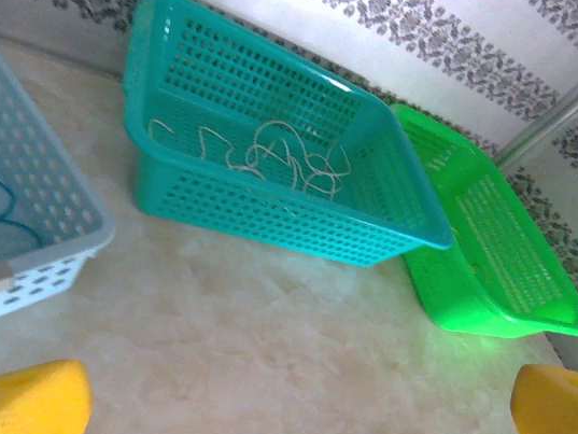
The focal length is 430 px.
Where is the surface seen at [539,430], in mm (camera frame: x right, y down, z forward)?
(51, 43, 83)

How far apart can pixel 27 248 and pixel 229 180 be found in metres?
0.15

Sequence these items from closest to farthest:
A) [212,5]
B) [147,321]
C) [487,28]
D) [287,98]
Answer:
[147,321], [212,5], [287,98], [487,28]

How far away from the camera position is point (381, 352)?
443mm

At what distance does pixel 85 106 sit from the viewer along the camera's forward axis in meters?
0.43

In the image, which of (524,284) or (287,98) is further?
(524,284)

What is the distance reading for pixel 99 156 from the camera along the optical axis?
0.40m

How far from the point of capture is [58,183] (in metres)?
0.28

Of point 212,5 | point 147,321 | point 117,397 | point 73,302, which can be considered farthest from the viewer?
point 212,5

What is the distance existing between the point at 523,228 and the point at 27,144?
2.181ft

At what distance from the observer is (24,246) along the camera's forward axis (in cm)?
30.8

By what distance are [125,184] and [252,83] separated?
0.22 metres

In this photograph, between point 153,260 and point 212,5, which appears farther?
point 212,5

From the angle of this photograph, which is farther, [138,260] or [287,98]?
[287,98]

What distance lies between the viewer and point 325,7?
20.59 inches

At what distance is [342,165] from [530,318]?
1.012 feet

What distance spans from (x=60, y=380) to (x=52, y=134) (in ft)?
0.80

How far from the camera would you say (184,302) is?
0.35 meters

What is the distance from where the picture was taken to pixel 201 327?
0.35 metres

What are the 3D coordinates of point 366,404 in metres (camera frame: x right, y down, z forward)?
(0.073, 0.175, 0.388)

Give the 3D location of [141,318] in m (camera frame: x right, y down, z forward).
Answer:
(-0.113, 0.078, 0.325)

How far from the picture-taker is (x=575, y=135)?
29.76 inches

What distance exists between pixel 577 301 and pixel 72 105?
67.3 cm
